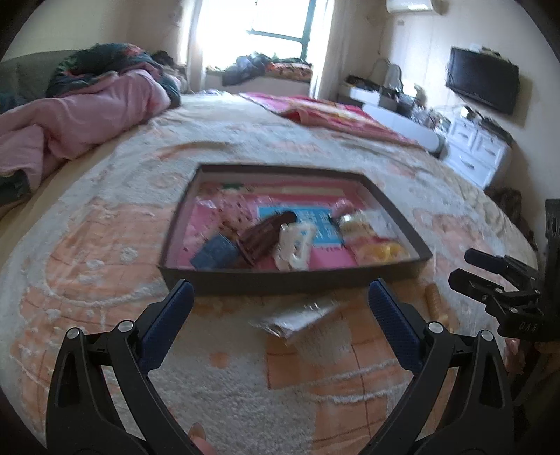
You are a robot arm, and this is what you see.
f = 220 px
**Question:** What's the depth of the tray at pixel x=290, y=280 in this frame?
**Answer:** 18.4 cm

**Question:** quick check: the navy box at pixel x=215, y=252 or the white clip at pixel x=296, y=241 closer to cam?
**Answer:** The navy box

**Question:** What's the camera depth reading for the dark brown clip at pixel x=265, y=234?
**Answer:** 22.9 cm

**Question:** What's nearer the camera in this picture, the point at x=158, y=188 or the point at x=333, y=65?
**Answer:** The point at x=158, y=188

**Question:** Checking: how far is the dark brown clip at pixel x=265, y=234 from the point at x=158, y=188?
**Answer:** 22.6 cm

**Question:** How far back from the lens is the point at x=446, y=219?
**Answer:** 37.3 cm

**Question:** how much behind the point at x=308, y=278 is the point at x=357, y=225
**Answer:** 7.1 cm

